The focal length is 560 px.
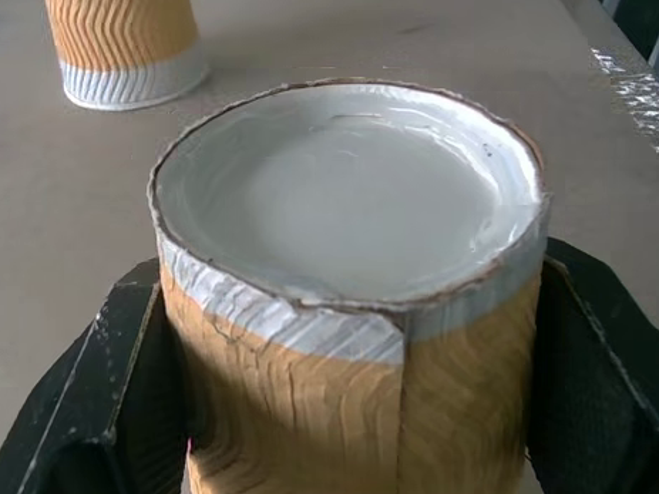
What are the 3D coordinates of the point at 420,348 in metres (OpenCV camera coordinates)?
(0.010, 0.011, 0.062)

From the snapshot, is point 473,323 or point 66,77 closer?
point 473,323

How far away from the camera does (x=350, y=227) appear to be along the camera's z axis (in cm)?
7.4

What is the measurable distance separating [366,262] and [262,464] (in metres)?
0.03

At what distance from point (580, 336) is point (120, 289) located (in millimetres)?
63

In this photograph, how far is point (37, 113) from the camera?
0.843 ft

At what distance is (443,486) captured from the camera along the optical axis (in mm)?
71

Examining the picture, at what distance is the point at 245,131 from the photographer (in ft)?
0.29

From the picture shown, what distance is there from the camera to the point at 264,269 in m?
0.07

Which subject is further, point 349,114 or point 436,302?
point 349,114

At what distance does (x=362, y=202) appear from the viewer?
7.9 centimetres

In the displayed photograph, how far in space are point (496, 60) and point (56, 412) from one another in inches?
10.82

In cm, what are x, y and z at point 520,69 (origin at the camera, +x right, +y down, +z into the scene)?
(9.3, -8.7, 27.7)

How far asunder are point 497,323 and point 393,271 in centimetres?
1.4

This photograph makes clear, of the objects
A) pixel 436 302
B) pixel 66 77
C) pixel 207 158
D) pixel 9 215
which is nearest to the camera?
pixel 436 302

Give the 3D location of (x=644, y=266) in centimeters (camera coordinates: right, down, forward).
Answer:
(9.6, 0.6, 17.8)

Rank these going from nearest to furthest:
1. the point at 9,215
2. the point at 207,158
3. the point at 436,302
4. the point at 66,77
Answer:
the point at 436,302
the point at 207,158
the point at 9,215
the point at 66,77

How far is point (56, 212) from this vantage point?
20.2cm

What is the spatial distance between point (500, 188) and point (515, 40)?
256 millimetres

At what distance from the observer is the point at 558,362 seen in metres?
0.08

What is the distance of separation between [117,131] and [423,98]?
0.19 meters

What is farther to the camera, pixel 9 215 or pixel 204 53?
pixel 204 53

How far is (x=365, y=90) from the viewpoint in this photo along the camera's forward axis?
0.09 metres
